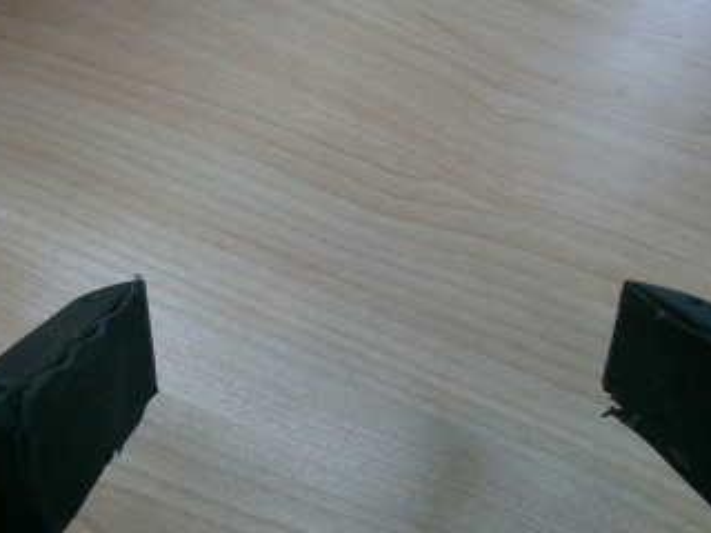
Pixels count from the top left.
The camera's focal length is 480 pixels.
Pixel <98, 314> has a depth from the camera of 74 mm.
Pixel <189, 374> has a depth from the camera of 129 mm.
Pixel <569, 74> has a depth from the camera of 221 mm.
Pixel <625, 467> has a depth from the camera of 137 mm.
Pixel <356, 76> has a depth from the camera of 197 mm.
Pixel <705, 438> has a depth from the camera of 73 mm.
